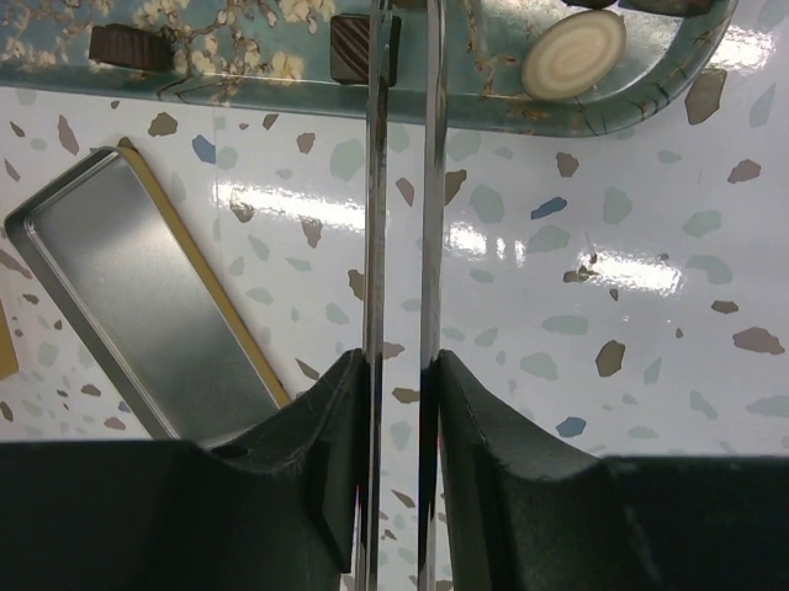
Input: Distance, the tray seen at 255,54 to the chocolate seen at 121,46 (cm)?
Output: 5.7
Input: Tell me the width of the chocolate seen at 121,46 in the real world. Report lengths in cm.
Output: 1.6
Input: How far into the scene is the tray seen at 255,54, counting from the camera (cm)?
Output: 21.6
